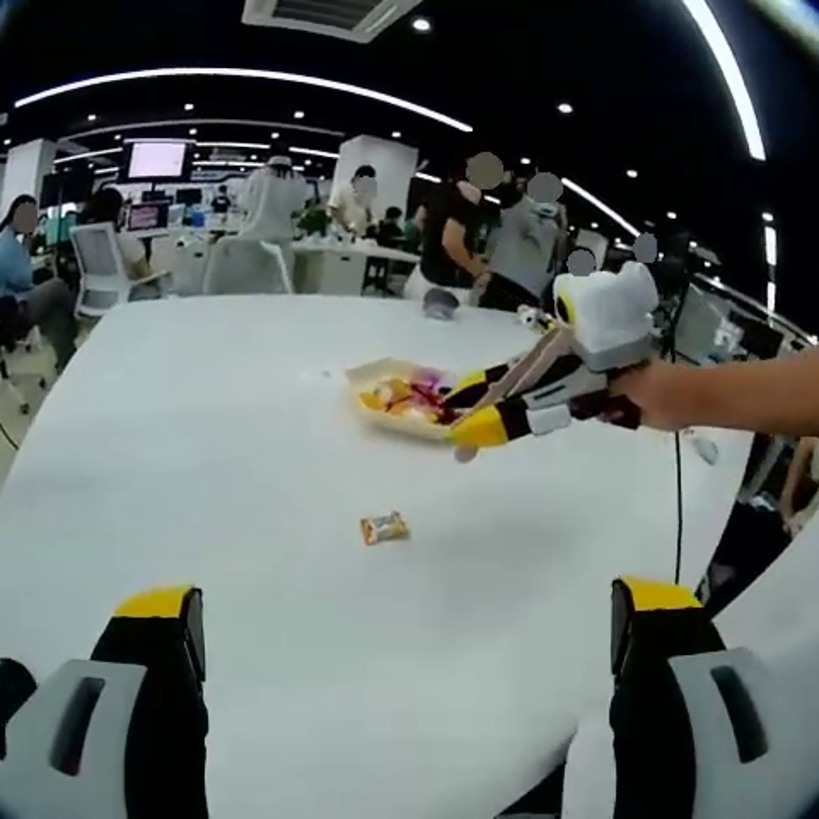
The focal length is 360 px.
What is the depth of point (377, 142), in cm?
452.3
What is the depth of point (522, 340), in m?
1.109
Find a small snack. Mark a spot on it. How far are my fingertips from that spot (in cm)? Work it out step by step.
Where the fingertips would meet: at (393, 558), depth: about 12.4 cm
Small snack: at (388, 528), depth: about 32.4 cm
Forward = object depth - fingertip depth = 32.4 - 12.4 = 20.0 cm
Right of the fingertips: about -0.9 cm
Down from the fingertips: about 5.0 cm
Distance = sqrt(forward^2 + right^2 + down^2) = sqrt(20.0^2 + (-0.9)^2 + 5.0^2) = 20.6 cm
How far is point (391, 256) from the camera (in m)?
3.090
